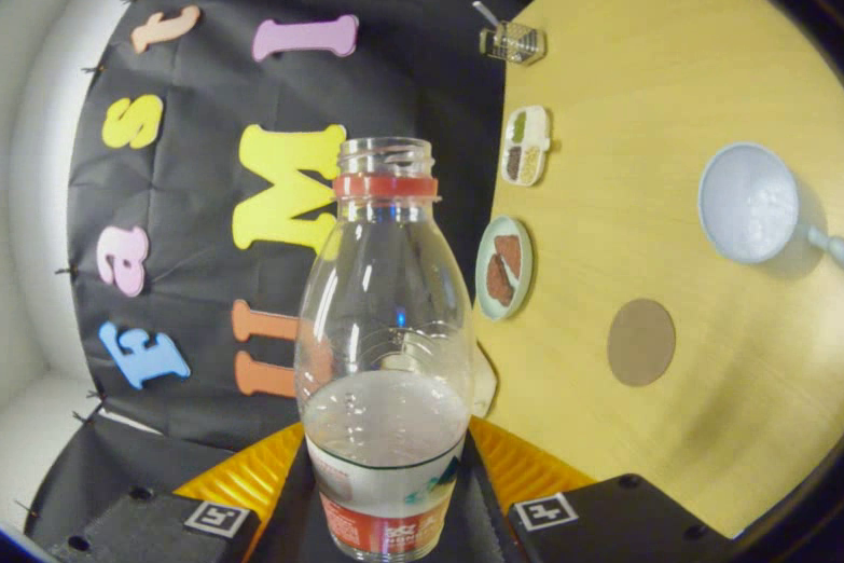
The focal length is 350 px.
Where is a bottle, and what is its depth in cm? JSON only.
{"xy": [383, 341], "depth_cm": 9.4}
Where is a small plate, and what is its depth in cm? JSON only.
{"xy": [507, 225], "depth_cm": 58.7}
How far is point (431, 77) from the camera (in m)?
0.736
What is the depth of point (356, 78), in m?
0.730
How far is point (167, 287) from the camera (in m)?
0.827
